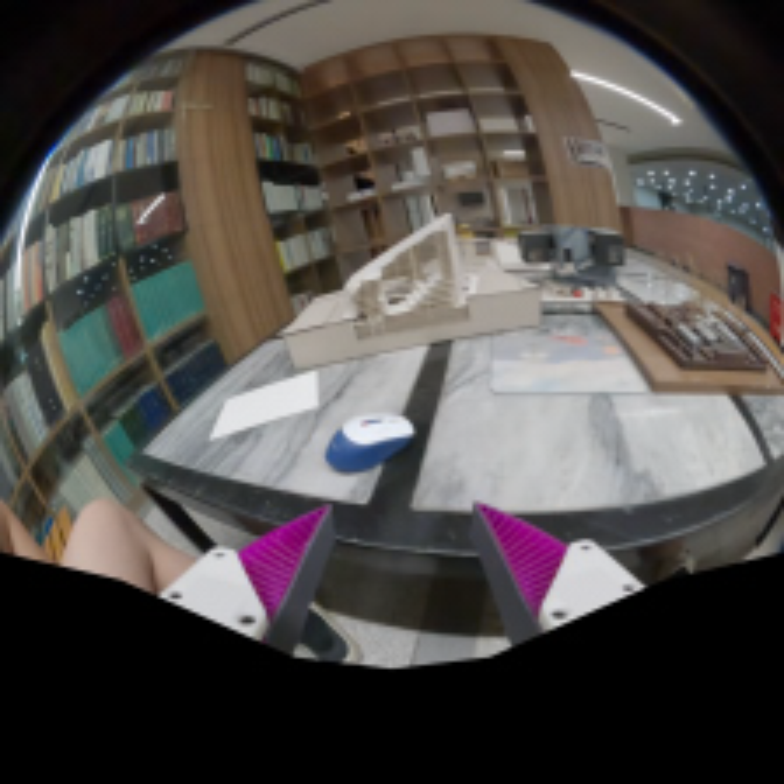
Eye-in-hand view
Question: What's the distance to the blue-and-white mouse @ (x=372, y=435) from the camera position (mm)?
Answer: approx. 349 mm

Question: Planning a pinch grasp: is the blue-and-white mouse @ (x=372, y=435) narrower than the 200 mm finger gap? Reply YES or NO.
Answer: YES

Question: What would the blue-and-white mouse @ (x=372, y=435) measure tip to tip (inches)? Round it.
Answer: approx. 4 in

